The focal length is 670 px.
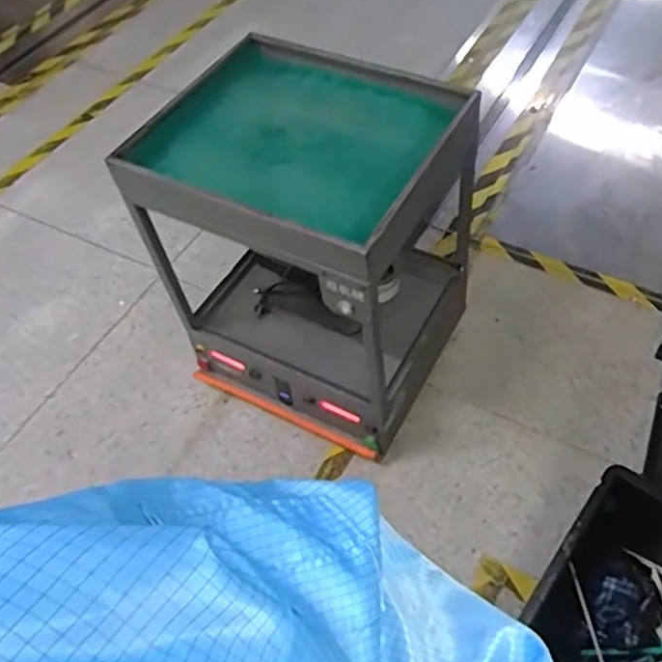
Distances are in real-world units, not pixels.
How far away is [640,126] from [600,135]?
11.4cm

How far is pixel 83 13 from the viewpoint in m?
2.283

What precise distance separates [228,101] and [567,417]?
2.772 ft

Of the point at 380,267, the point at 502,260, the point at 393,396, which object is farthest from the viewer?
the point at 502,260

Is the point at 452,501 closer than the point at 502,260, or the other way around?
the point at 452,501

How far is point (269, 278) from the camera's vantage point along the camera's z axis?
133.2 centimetres

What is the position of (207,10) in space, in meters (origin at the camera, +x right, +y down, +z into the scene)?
(-0.421, -1.103, 2.271)

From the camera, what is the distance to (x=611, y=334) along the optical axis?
4.404 feet

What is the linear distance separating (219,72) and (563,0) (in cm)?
156.8

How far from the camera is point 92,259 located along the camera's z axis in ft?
5.428

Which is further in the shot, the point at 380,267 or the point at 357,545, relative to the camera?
the point at 380,267

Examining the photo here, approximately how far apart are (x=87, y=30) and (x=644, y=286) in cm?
192.2

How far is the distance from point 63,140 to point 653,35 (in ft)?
5.800

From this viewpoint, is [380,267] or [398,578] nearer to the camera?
[398,578]

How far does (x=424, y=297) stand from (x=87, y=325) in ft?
2.527

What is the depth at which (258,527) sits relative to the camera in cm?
32.4

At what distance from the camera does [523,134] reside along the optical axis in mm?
1757

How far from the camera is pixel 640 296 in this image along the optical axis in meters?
1.377

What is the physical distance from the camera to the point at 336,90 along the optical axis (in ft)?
3.606

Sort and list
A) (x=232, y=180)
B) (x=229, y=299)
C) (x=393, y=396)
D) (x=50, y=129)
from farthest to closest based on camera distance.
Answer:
1. (x=50, y=129)
2. (x=229, y=299)
3. (x=393, y=396)
4. (x=232, y=180)

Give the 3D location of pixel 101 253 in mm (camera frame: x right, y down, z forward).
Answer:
(-553, -191, 1660)

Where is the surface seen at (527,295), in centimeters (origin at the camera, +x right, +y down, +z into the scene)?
(43.6, -7.8, 144.7)

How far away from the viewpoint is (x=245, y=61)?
110.0cm
